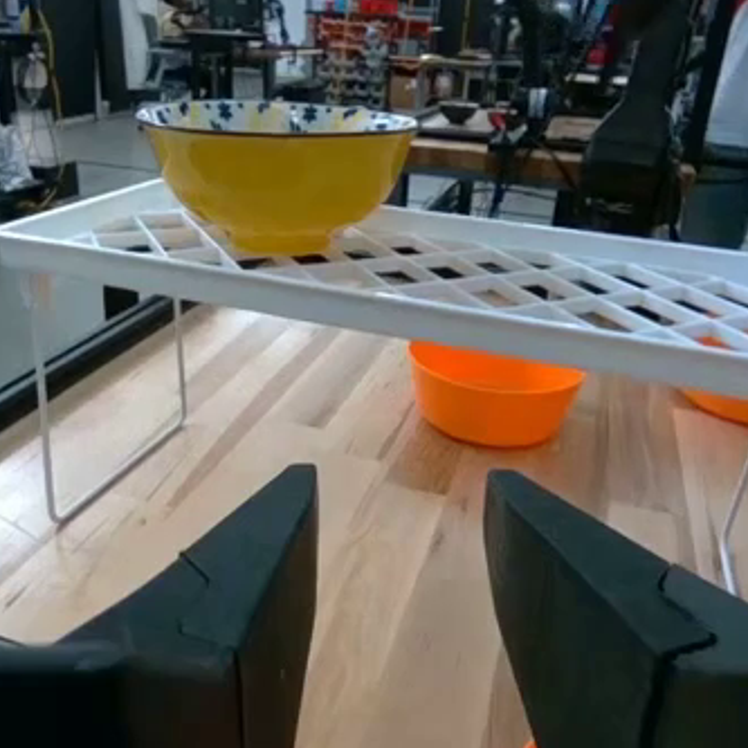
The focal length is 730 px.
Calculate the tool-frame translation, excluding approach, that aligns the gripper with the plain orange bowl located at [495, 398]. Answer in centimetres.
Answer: 7.7 cm to the right, 10.5 cm down.
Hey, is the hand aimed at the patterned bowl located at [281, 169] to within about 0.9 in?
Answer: No.
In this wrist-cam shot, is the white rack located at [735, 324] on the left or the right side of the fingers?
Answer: Right.
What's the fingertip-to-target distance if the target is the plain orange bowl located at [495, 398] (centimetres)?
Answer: About 34.0 cm.
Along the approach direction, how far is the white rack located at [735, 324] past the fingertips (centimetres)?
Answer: About 17.4 cm.
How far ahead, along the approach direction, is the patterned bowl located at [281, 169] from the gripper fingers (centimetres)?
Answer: About 19.2 cm.
